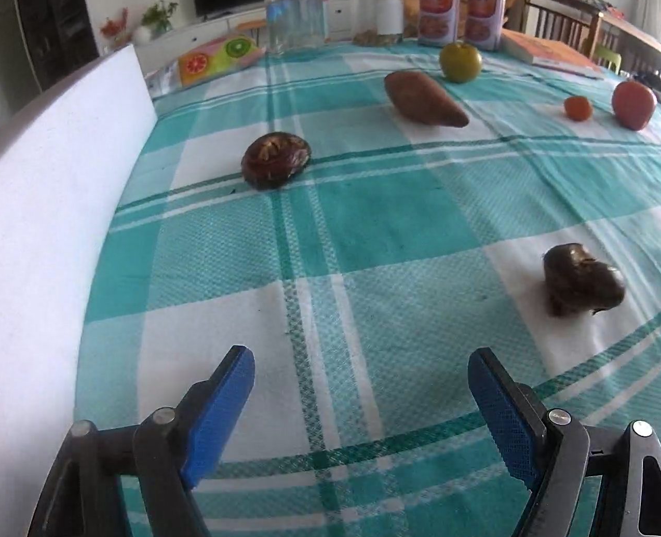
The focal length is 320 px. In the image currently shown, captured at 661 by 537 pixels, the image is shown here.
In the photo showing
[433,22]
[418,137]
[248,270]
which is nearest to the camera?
[248,270]

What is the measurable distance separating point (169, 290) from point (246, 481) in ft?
0.33

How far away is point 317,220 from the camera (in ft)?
0.56

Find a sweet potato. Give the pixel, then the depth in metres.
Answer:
(423,100), 0.209 metres

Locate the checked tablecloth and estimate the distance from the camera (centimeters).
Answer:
(405,211), 16.9 centimeters

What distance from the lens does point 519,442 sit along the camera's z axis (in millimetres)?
63

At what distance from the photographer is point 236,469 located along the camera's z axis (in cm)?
9.9

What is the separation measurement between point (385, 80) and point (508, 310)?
0.692 feet

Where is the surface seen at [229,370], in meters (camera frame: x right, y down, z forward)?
(-0.033, 0.033, 0.097)

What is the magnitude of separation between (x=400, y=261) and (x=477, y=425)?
0.08m

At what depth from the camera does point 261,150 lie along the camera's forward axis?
181 millimetres

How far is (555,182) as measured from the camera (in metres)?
0.18

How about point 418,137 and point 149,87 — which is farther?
point 149,87

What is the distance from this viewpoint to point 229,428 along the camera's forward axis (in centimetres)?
8.8

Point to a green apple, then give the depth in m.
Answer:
[461, 60], 0.263 m

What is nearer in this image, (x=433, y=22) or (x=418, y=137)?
(x=418, y=137)

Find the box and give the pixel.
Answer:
[35,232]

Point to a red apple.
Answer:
(634, 104)

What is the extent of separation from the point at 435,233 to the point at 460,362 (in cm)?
7.0

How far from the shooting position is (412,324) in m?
0.13

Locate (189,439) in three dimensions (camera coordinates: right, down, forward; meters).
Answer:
(-0.036, 0.042, 0.065)

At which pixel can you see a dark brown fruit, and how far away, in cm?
[580,278], 10.3 cm

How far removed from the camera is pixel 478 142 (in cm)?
20.9
